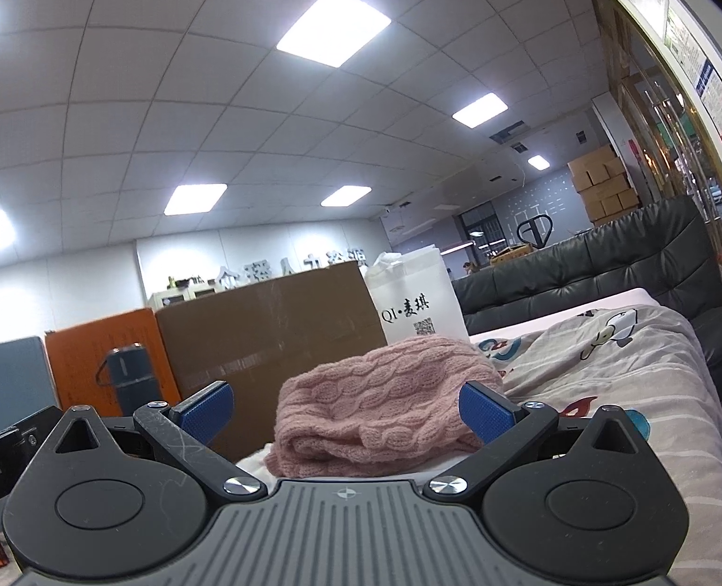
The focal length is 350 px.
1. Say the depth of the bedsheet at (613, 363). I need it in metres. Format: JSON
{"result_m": 0.30}
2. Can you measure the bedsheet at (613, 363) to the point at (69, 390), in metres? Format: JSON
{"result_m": 0.71}
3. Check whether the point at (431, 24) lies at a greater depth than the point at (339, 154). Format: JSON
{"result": false}
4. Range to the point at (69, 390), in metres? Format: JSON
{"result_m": 0.37}
